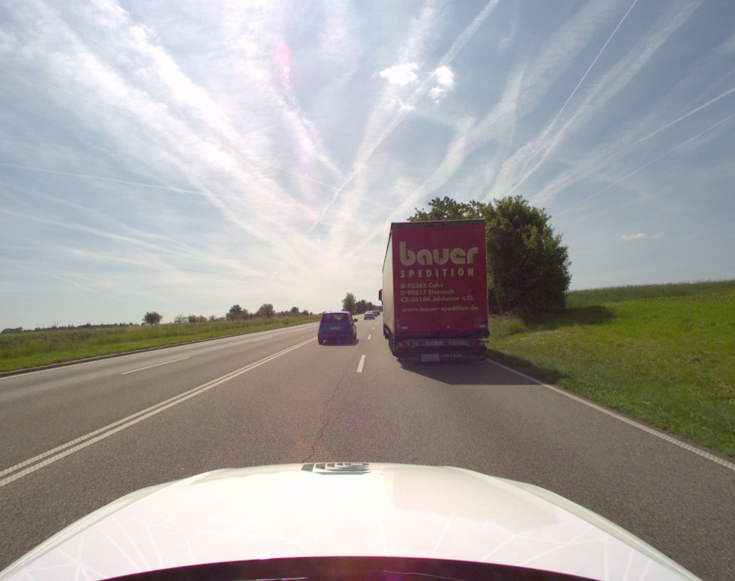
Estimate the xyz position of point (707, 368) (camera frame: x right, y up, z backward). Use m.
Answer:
(6.81, -1.58, -9.02)

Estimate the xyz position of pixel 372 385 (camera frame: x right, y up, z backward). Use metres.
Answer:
(0.05, -1.93, -8.44)

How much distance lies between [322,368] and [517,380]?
16.0 ft

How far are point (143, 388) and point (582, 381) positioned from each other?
8862 mm

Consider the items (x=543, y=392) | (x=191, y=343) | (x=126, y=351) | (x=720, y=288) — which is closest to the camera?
(x=543, y=392)

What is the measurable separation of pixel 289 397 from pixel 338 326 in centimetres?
1094

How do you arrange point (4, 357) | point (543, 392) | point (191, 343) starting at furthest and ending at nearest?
point (191, 343), point (4, 357), point (543, 392)

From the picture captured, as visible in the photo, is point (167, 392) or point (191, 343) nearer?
point (167, 392)

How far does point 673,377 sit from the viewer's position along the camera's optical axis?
880cm

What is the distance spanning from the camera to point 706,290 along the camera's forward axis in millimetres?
37154

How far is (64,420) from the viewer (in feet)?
18.9

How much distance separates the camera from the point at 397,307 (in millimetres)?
11156

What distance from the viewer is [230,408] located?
6.40m

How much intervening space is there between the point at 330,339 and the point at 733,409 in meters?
13.8

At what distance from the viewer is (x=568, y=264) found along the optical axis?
20.8 m

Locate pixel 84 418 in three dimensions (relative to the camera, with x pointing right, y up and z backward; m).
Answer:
(-4.30, -1.92, -5.81)

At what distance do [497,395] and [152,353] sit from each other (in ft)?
48.7

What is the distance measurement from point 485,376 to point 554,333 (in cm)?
849

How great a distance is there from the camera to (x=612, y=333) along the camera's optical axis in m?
14.8

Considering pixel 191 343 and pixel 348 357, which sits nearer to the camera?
pixel 348 357

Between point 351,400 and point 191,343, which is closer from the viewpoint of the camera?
point 351,400

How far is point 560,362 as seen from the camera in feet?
35.5

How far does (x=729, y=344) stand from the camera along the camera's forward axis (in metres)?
11.2
